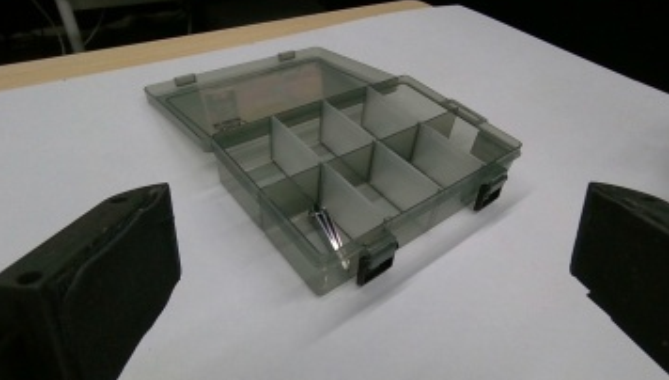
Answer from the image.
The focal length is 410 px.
Relative to the camera, is pixel column 369, row 175 farther off than pixel column 230, row 63? Yes or no?
=> No
Relative to the camera, is the small metal pin near column 327, row 226 farther off than pixel column 111, row 96? Yes or no?
=> No
Relative to the camera, is pixel column 256, row 4 farther off than pixel column 194, row 253? Yes or no?
=> Yes
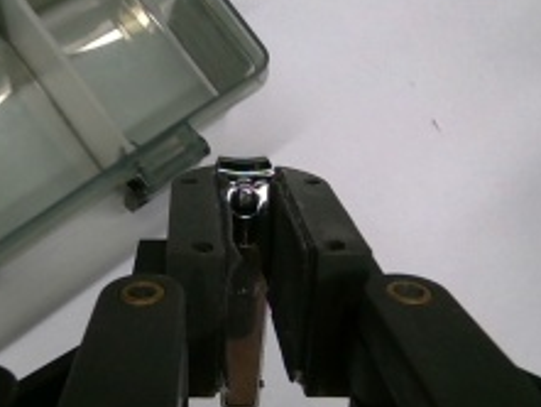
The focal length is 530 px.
Relative to the camera, is pixel column 439, row 155 farther off than pixel column 194, row 118? Yes or no?
=> Yes
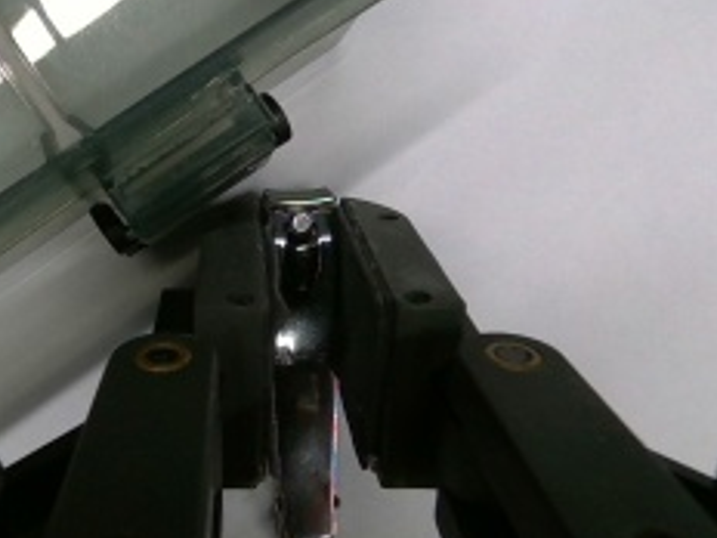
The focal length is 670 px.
Relative to the camera, is pixel column 57, row 205 farther off than pixel column 554, row 295? Yes or no?
=> No
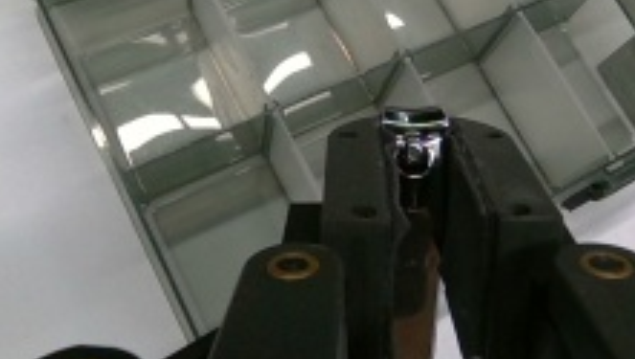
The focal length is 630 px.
Relative to the camera, is pixel column 208, row 225 farther off than the small shiny metal nail clipper near column 412, row 262? Yes or no?
=> Yes
